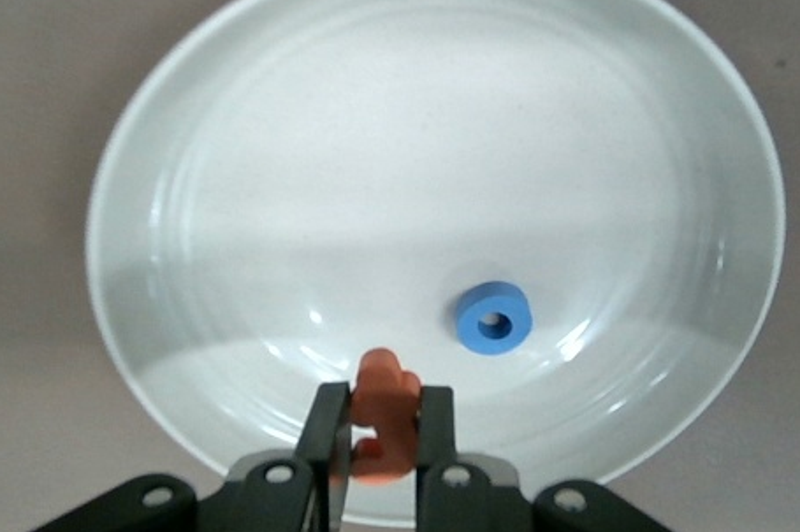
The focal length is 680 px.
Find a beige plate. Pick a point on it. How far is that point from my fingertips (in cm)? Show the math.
Where the fingertips would meet: at (388, 427), depth ≈ 16.4 cm
Beige plate: at (217, 213), depth ≈ 20.3 cm
Ahead = object depth - fingertip depth = 20.3 - 16.4 = 3.9 cm
Right of the fingertips ≈ -5.4 cm
Down from the fingertips ≈ -5.0 cm
Distance = sqrt(ahead^2 + right^2 + down^2) = sqrt(3.9^2 + (-5.4)^2 + (-5.0)^2) = 8.3 cm
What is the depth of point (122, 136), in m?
0.167
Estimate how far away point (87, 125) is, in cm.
19.3
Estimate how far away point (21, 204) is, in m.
0.202
